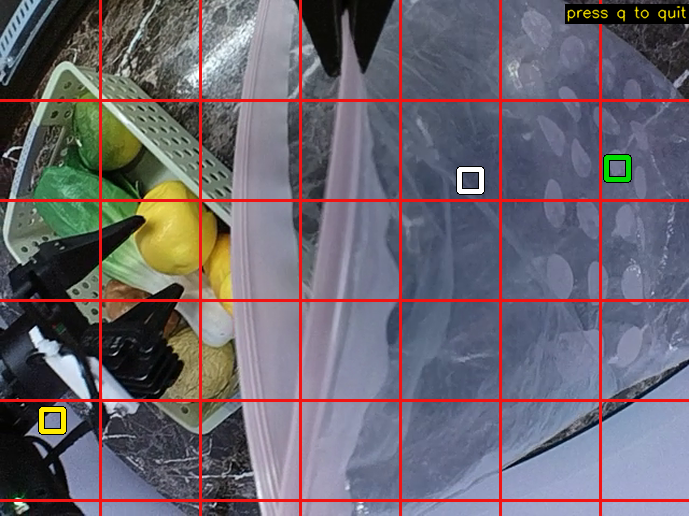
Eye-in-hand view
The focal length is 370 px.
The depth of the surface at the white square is 27.0 centimetres.
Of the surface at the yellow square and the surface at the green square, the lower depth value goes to the surface at the green square.
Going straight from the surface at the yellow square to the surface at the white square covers 73.8 centimetres.
